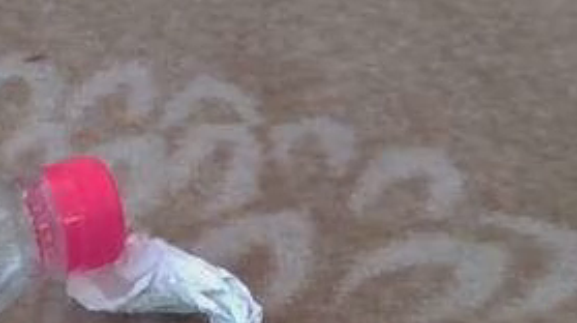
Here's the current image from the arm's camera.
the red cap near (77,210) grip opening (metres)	0.03
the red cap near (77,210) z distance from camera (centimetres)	22
